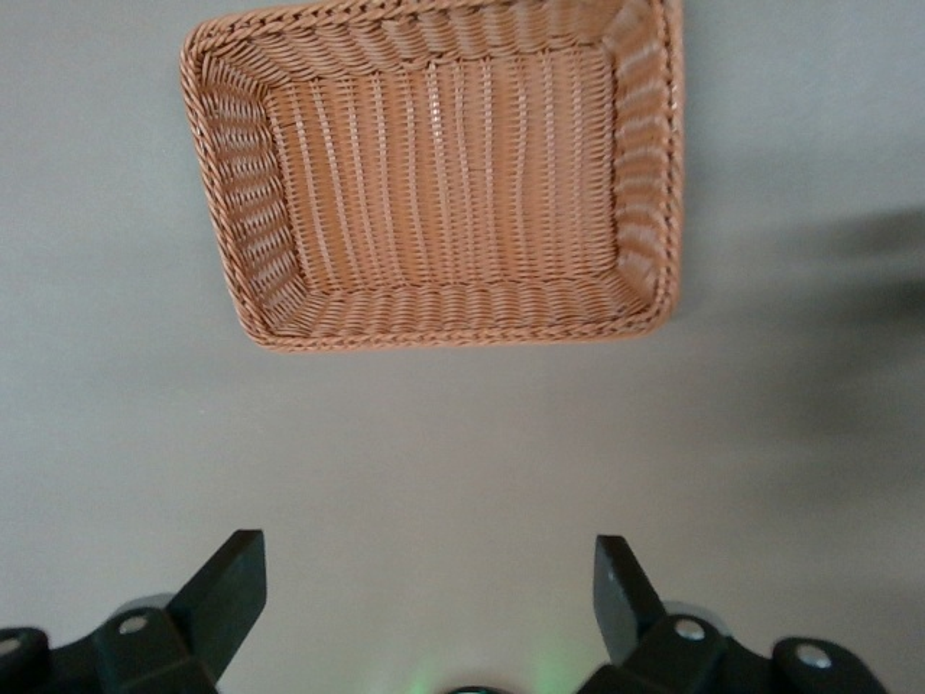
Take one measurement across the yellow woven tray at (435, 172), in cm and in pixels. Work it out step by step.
Actual size: about 34.6 cm
Edges: (204, 180), (681, 162)
Apparent size = sqrt((681 - 204)^2 + (180 - 162)^2) = 477 px
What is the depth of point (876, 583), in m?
0.529
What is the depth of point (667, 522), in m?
0.537
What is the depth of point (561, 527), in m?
0.554
